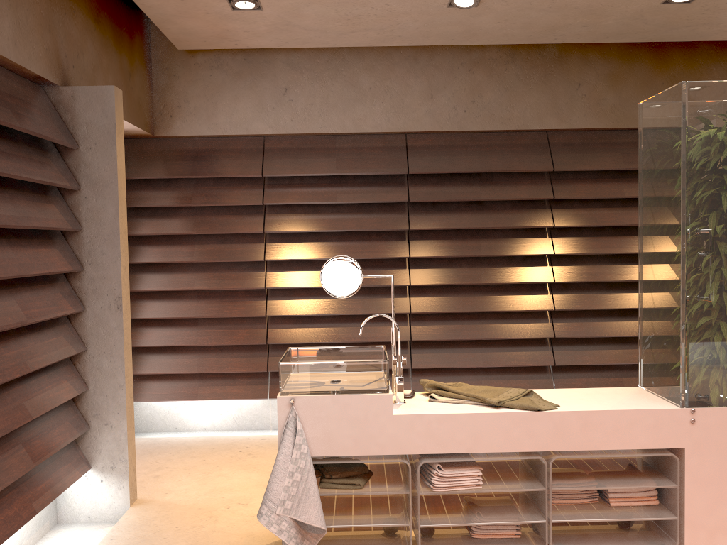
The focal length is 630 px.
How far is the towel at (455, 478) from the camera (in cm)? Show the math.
Edges: (421, 477), (482, 475)
Physical size ≈ 23.8 cm
Size in pixels = √((482 - 421)² + (477 - 475)²) = 61 px
Depth = focal length × physical size / size in pixels = 630 × 23.8 / 61 = 245.8 cm
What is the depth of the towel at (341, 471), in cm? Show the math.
Edges: (315, 471), (369, 469)
Physical size ≈ 21.4 cm
Size in pixels = √((369 - 315)² + (471 - 469)²) = 54 px
Depth = focal length × physical size / size in pixels = 630 × 21.4 / 54 = 249.7 cm
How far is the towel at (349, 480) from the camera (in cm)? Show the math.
Edges: (319, 484), (370, 478)
Physical size ≈ 20.0 cm
Size in pixels = √((370 - 319)² + (484 - 478)²) = 51 px
Depth = focal length × physical size / size in pixels = 630 × 20.0 / 51 = 247.1 cm
